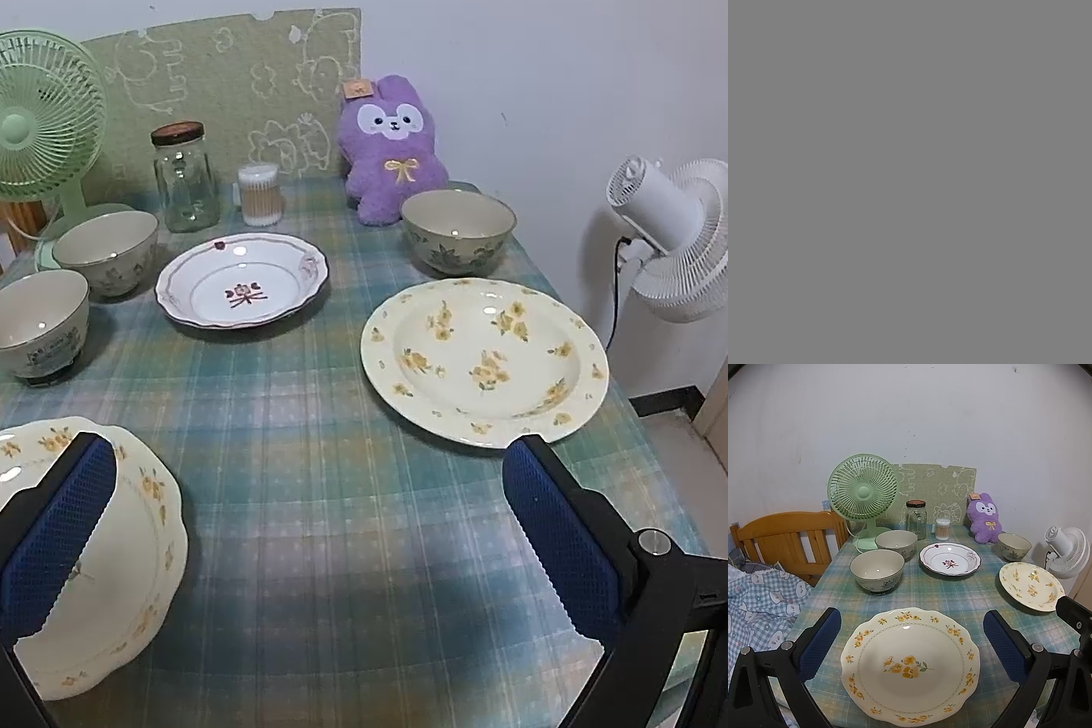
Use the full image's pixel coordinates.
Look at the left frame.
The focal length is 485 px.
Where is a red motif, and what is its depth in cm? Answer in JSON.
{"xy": [246, 296], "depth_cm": 50.5}
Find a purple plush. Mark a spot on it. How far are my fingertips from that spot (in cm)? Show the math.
Where the fingertips would meet: pixel (312, 434), depth ≈ 12.9 cm
Purple plush: pixel (395, 152), depth ≈ 60.3 cm
Ahead = object depth - fingertip depth = 60.3 - 12.9 = 47.4 cm
Right of the fingertips ≈ 11.2 cm
Down from the fingertips ≈ -23.0 cm
Distance = √(ahead² + right² + down²) = √(47.4² + 11.2² + (-23.0)²) = 53.9 cm
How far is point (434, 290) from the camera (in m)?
0.444
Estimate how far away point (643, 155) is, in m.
0.719
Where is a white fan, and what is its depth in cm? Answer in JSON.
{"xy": [681, 236], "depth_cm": 58.4}
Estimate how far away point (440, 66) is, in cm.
65.1
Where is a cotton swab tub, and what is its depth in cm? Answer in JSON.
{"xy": [260, 196], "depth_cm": 62.7}
